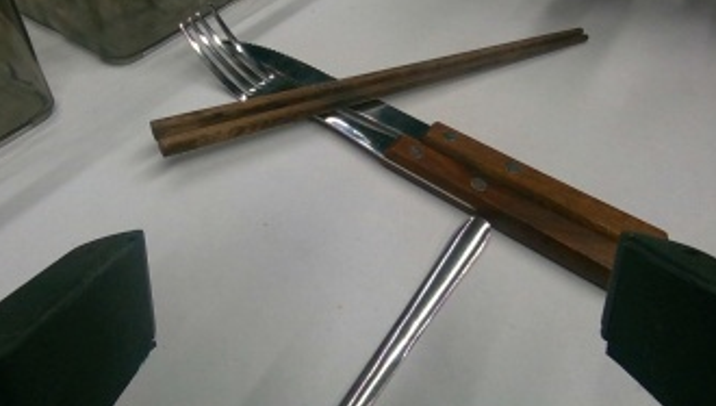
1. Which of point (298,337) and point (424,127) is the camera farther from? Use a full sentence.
Of point (298,337) and point (424,127), the one sitting further away is point (424,127).
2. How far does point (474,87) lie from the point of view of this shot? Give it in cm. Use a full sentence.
The distance from the camera to point (474,87) is 23.6 cm.
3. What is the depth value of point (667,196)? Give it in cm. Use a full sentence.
Along the camera's viewing axis, point (667,196) is 20.7 cm out.
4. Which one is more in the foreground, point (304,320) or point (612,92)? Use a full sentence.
Of point (304,320) and point (612,92), nearest the camera position is point (304,320).
